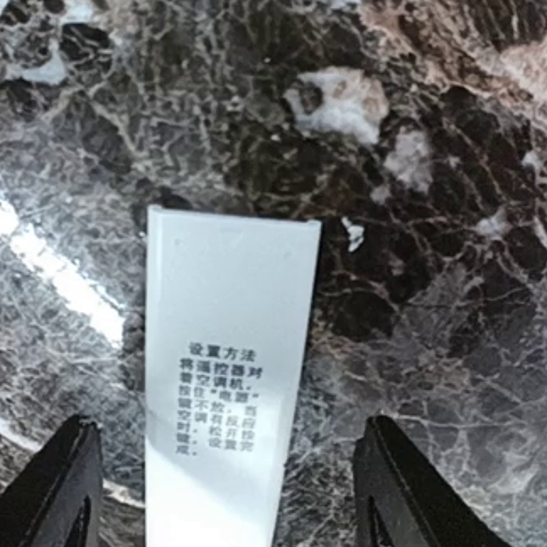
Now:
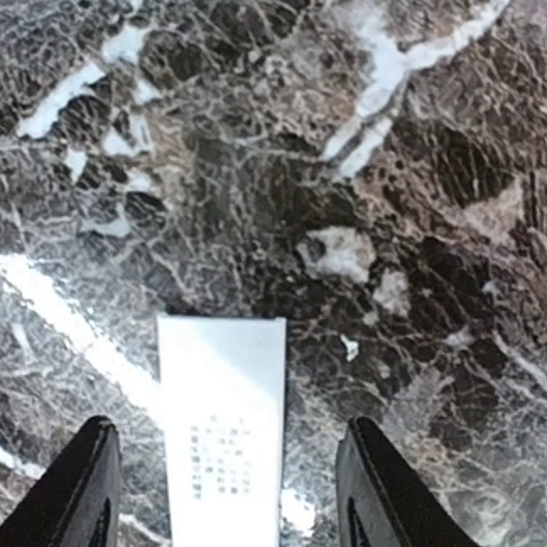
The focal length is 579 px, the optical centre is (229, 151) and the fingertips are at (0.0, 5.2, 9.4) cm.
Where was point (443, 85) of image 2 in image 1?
out of view
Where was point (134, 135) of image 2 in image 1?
out of view
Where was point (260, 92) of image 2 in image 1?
out of view
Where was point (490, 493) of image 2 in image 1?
[518, 429]
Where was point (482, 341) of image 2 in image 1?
[519, 231]
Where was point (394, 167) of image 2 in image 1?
out of view
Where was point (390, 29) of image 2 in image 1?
out of view
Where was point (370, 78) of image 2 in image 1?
out of view
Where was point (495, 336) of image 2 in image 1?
[536, 225]
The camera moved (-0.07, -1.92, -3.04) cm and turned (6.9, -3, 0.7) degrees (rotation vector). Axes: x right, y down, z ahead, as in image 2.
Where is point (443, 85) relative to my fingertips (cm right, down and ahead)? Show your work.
In image 1: out of view, so can't triangulate
Depth by eye ≈ 11.8 cm
Right of the camera ≈ 4.6 cm
Down from the camera ≈ -1.4 cm
From the fingertips = (right, down, depth) - fingertips = (4.6, -1.4, 11.8) - (0.0, 5.2, 9.4) = (4.6, -6.6, 2.4) cm
Is that point where the fingertips would close? no
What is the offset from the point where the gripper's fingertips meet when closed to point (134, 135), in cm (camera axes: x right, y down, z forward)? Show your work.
In image 1: out of view, so can't triangulate
Depth by eye ≈ 12.9 cm
Right of the camera = (x - centre x) * depth / focal length = (134 - 229) * 12.9 / 579 = -2.1 cm
Down from the camera = (y - centre y) * depth / focal length = (135 - 151) * 12.9 / 579 = -0.4 cm
From the fingertips = (right, down, depth) - fingertips = (-2.1, -0.4, 12.9) - (0.0, 5.2, 9.4) = (-2.1, -5.6, 3.5) cm
Is that point where the fingertips would close? no
